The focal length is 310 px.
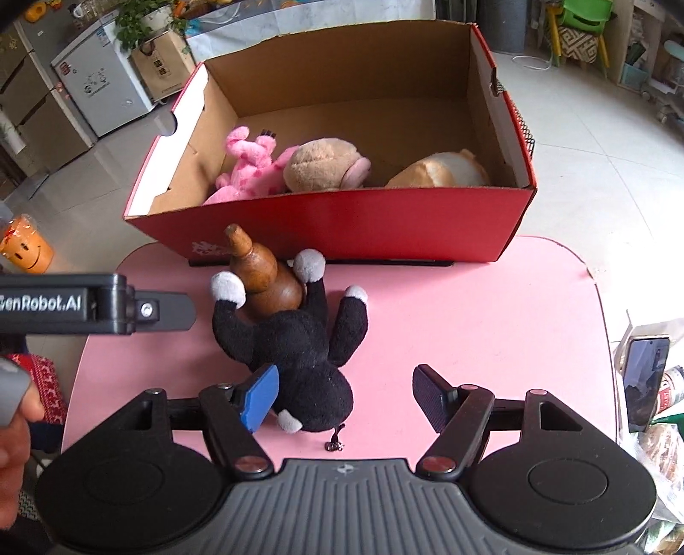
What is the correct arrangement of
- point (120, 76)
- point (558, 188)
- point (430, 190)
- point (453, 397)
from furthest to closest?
point (120, 76)
point (558, 188)
point (430, 190)
point (453, 397)

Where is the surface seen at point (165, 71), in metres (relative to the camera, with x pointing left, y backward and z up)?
(0.898, -1.111, 1.133)

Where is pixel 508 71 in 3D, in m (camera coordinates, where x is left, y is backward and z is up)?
(-0.688, -0.950, 0.942)

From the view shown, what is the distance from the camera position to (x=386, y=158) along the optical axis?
0.315 metres

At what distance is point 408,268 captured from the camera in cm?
27.8

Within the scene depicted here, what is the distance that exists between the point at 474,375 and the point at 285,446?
0.507 ft

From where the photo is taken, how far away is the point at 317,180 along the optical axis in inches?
9.78

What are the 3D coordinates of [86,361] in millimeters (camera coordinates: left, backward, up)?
(324, -297, -83)

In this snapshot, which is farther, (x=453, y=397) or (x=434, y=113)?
(x=434, y=113)

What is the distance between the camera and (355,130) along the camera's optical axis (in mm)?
336

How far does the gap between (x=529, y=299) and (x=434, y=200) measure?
136 millimetres

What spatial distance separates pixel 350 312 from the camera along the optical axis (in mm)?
245

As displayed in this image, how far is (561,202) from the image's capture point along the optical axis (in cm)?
59.7

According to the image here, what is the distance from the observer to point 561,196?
1.980ft

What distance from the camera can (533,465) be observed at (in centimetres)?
5.0

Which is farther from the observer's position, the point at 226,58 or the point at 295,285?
the point at 226,58

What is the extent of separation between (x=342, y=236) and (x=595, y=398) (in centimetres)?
24.9

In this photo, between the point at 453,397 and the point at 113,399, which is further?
the point at 113,399

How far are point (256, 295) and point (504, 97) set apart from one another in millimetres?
241

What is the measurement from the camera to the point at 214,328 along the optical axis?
0.191 m

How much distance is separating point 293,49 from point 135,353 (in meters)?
0.381

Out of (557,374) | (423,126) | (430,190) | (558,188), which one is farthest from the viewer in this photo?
(558,188)

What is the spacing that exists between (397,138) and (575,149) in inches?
29.89
